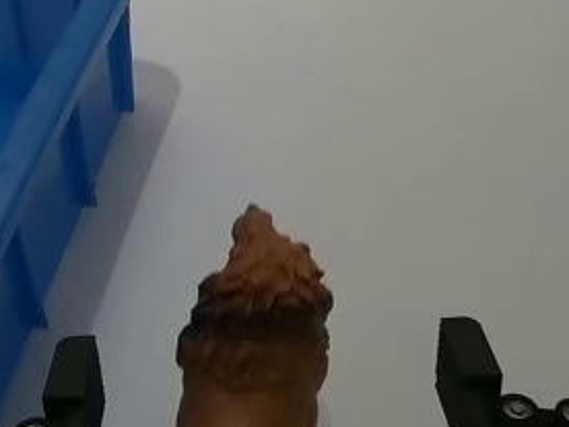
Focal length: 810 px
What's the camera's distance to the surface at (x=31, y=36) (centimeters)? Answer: The depth is 29.2 cm.
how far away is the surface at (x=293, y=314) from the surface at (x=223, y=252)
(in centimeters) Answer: My estimate is 9.1 cm.
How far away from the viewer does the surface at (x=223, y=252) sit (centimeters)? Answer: I'd estimate 26.5 cm.
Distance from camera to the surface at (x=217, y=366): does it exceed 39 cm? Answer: no
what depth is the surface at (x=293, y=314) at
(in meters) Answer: Roughly 0.177 m.
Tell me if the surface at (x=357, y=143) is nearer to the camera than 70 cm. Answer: yes
